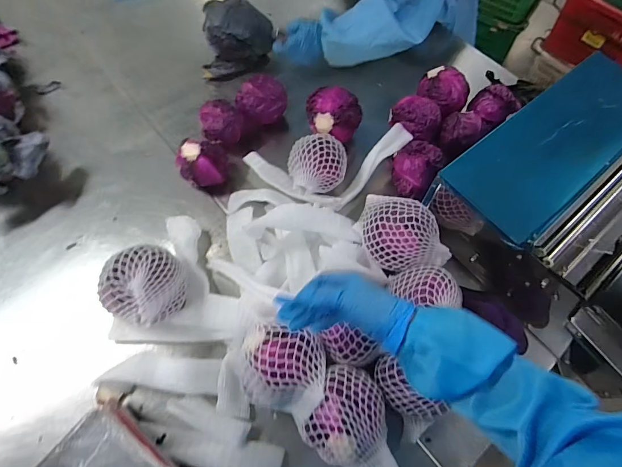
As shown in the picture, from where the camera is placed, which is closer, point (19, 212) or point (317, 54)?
point (19, 212)

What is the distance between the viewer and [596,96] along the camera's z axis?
647 mm

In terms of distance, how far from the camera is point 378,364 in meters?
0.531

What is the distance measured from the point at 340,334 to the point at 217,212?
36.5 centimetres

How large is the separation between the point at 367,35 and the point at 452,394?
2.515 ft

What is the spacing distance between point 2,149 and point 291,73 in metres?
0.616

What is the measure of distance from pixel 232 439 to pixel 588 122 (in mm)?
788

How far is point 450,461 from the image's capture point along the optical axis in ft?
1.831

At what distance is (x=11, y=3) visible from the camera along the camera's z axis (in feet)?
3.524

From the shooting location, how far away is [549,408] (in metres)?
0.323

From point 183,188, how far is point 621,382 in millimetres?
852

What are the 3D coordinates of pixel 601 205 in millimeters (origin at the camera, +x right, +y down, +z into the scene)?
(462, -45, 553)

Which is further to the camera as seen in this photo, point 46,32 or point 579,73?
point 46,32

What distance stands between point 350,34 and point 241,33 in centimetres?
25.5

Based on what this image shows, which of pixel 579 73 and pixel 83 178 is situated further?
pixel 83 178

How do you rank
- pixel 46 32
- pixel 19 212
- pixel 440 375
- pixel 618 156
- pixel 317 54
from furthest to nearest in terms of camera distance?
pixel 46 32 → pixel 317 54 → pixel 19 212 → pixel 618 156 → pixel 440 375

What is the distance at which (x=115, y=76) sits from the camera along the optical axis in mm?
949

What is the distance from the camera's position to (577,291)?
0.505 meters

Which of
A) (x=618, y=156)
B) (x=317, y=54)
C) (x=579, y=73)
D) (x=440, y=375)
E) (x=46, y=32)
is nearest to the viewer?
(x=440, y=375)

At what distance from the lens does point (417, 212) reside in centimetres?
61.1

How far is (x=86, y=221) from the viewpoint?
0.730 m

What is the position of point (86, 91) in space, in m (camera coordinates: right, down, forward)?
(-0.522, -0.333, 0.903)

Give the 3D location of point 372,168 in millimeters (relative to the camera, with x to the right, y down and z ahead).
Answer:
(127, -133, 742)
